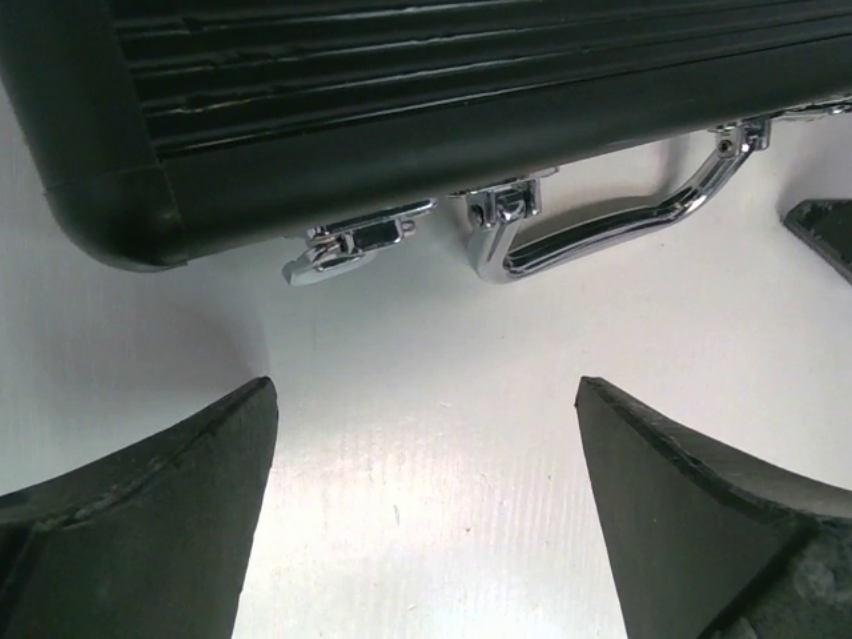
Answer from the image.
Along the approach direction, how far is the latch at (x=357, y=242) past the fingertips?
Answer:
About 0.8 cm
What's the horizontal offset of the latch at (x=357, y=242) from the tool tip in this view?
Answer:
1.4 cm to the left
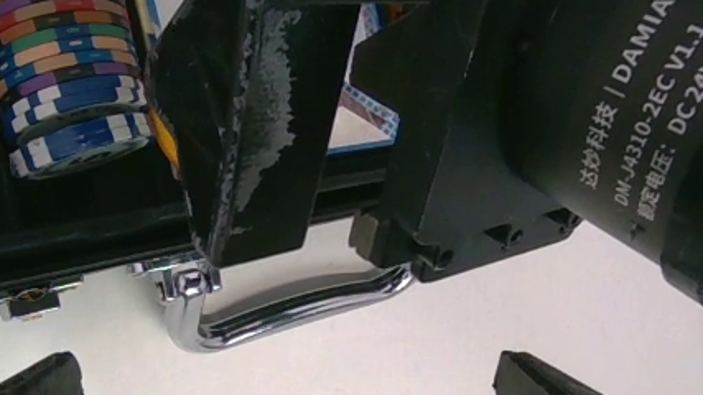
Along the approach direction, how far is the chrome handle at (x=295, y=308) past the fingertips?
Answer:
About 7.9 cm
